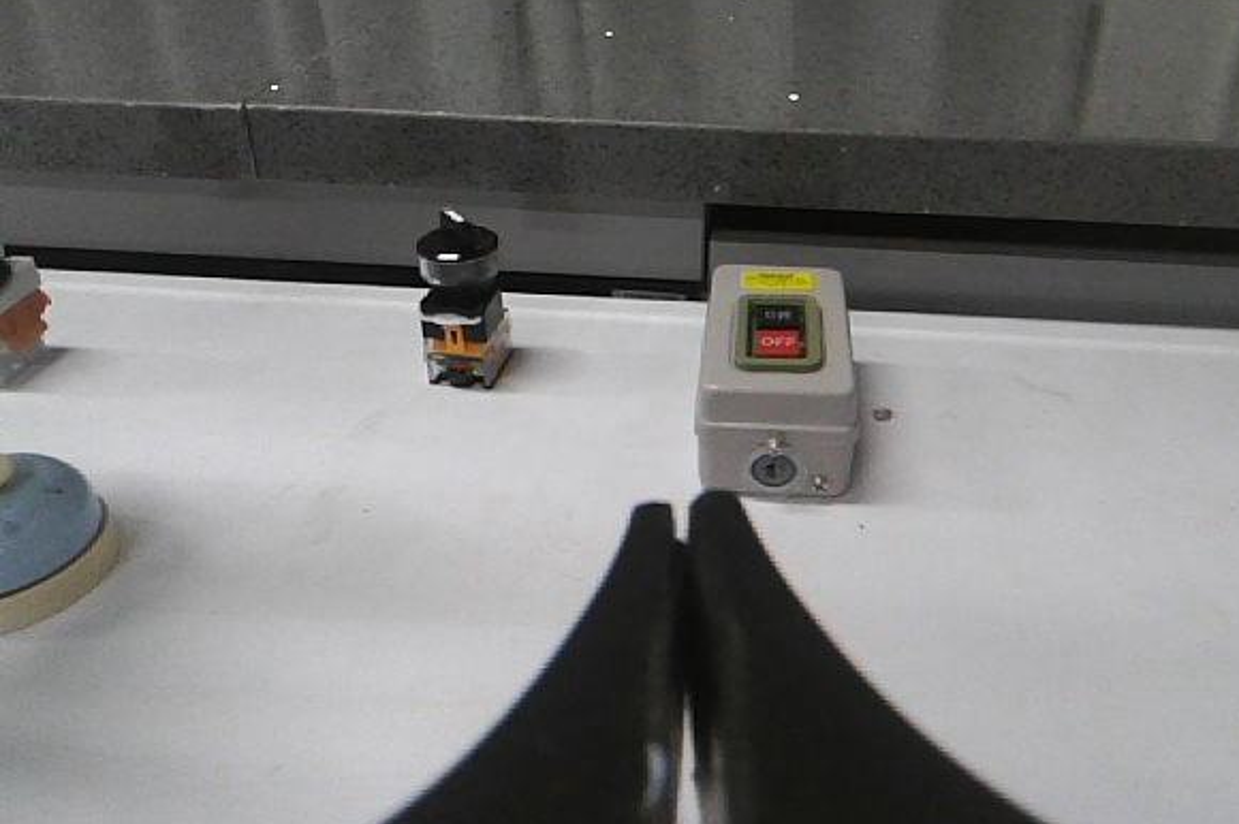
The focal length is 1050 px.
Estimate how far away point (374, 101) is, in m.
0.515
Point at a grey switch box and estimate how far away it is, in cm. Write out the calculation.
Position in the image: (776, 421)
Endpoints: (698, 379), (854, 384)
Apparent span = √((854 - 698)² + (384 - 379)²) = 156 px
Physical span ≈ 5.6 cm
Distance from the camera = focal length · physical span / apparent span = 1050 · 5.6 / 156 = 37.7 cm
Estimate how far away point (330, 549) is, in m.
0.377
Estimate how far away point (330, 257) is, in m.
0.558
